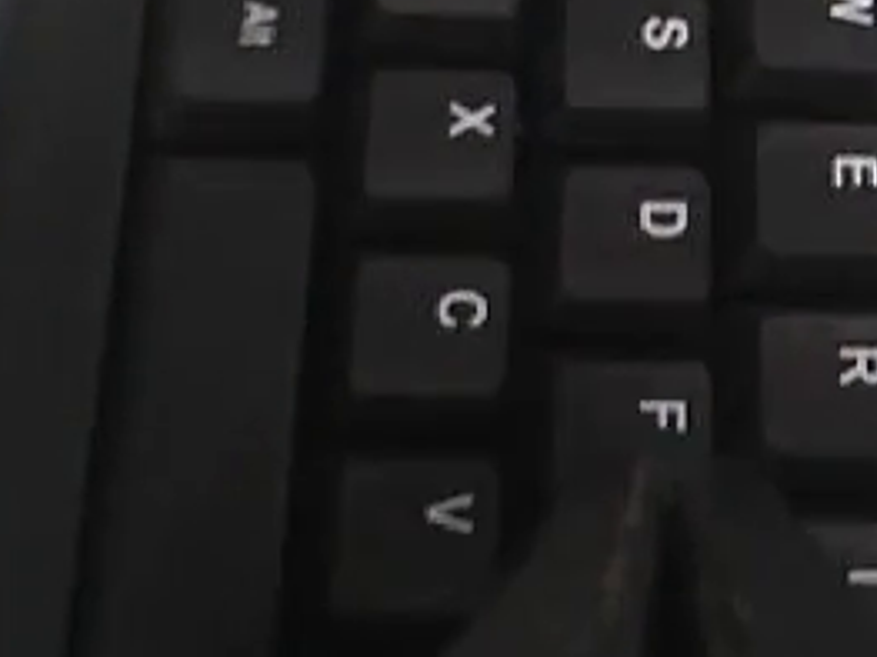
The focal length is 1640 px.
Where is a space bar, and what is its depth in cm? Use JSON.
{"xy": [188, 525], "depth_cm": 14.8}
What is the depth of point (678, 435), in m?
0.151
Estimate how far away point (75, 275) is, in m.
0.158
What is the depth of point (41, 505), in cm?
15.0
